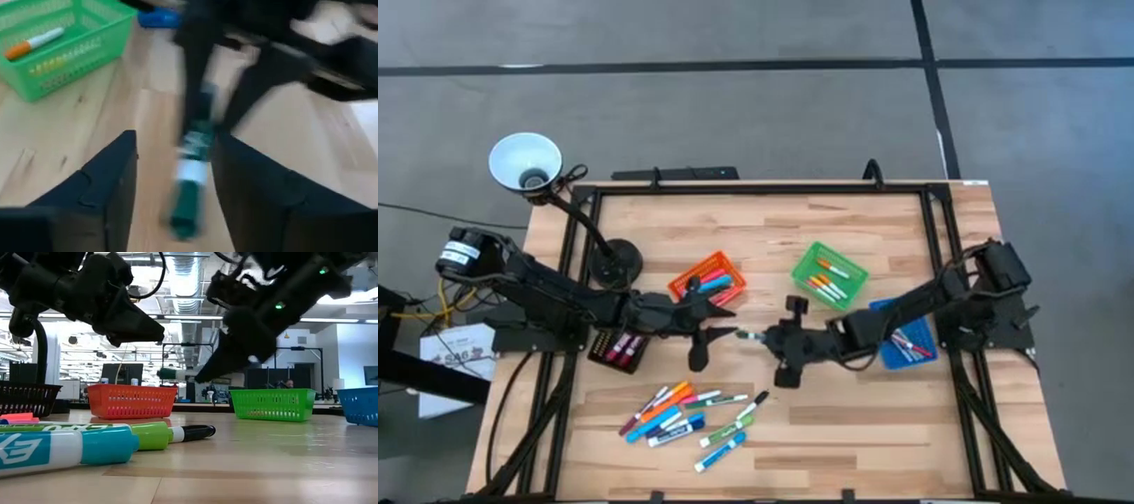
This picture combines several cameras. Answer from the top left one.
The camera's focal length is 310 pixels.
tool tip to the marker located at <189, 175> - 5.9 cm.
